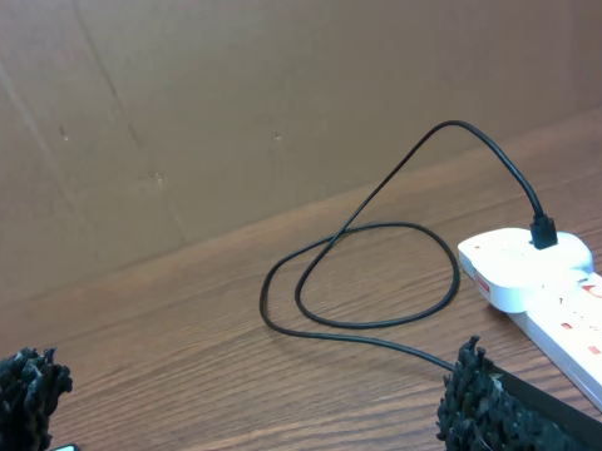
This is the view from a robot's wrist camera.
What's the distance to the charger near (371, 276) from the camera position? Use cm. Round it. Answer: 42 cm.
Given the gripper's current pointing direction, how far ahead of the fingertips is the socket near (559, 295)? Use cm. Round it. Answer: 16 cm.
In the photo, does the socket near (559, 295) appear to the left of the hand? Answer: No.
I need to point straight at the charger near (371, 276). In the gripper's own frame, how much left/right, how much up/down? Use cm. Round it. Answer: 12 cm to the right; 15 cm down.
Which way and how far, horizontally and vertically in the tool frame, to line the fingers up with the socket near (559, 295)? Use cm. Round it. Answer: 21 cm to the right; 9 cm down.
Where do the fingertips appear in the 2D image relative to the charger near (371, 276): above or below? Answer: Below.
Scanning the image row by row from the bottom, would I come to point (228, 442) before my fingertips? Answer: Yes.
